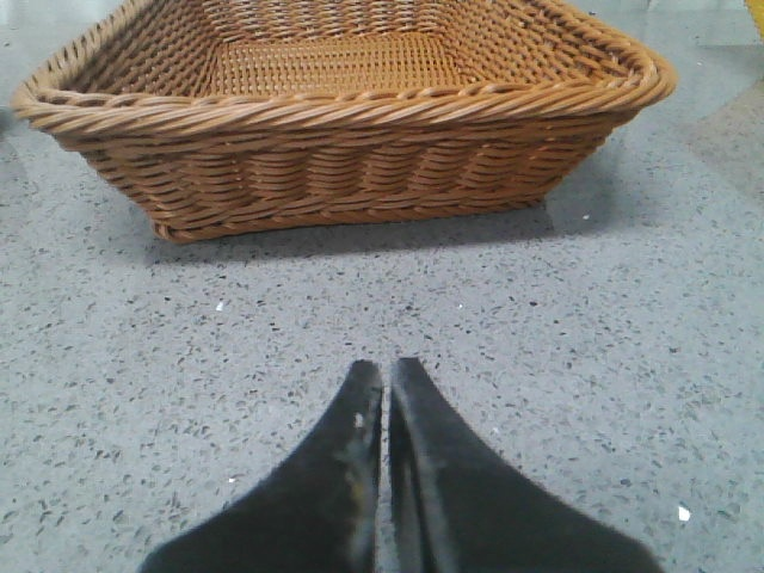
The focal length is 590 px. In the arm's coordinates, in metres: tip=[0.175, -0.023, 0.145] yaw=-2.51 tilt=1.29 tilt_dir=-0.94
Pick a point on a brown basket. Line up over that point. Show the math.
Brown basket: pixel (347, 114)
Where the gripper would land: (375, 540)
Error right in the image ~ -0.011 m
Error up in the image ~ 0.111 m
Image right, in the arm's axes = (cos(yaw), sin(yaw)) = (cos(-2.51), sin(-2.51)) = (-0.807, -0.590)
Image up, in the arm's axes = (-sin(yaw), cos(yaw)) = (0.590, -0.807)
Move = error right * image right + error up * image up = -0.011 * (-0.807, -0.590) + 0.111 * (0.590, -0.807) = (0.074, -0.083) m
Target = tip + move = (0.175, -0.023) + (0.074, -0.083) = (0.249, -0.106) m
Distance to move = sqrt(0.074**2 + (-0.083)**2) = 0.111 m
Lined up to begin with (within 0.02 m)? 0.111 >= 0.02, so no
